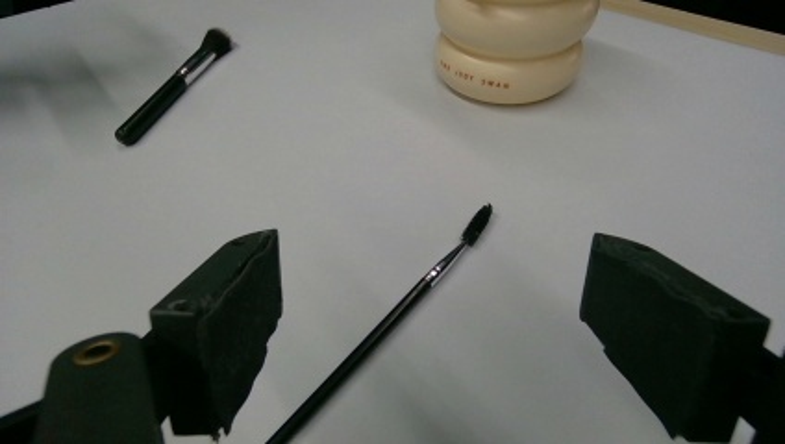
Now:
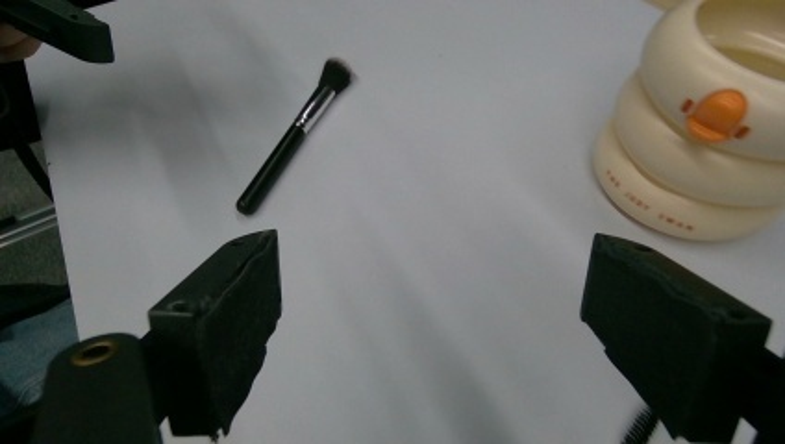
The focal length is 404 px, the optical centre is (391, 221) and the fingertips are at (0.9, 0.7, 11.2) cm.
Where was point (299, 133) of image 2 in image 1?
[180, 82]
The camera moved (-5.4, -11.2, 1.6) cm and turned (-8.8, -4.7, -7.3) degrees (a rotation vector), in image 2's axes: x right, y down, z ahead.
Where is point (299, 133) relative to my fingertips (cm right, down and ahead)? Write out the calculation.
Match in image 1: (180, 82)
Lens distortion: small
Corrected for the turn = (180, 82) rotated by (8.8, 4.7, 7.3) degrees = (231, -10)
Disparity in y = -10 - 133 = -143 px
Pixels from centre = -10 - 221 = -231 px
Depth = (focal length * move down - pixels from centre * move ahead) / disparity = (404 * (-11.2) - (-231) * 1.6) / (-143) = (-4524.8 - (-369.6)) / (-143) = -4155.2 / (-143) = 29.1 cm
Right of the camera = (x - centre x) * depth / focal length = (299 - 391) * 29.1 / 404 = -6.6 cm
Down from the camera = (y - centre y) * depth / focal length = (133 - 221) * 29.1 / 404 = -6.3 cm
From the fingertips = (right, down, depth) - fingertips = (-6.6, -6.3, 29.1) - (0.9, 0.7, 11.2) = (-7.5, -7.0, 17.9) cm
Between the fingers? no
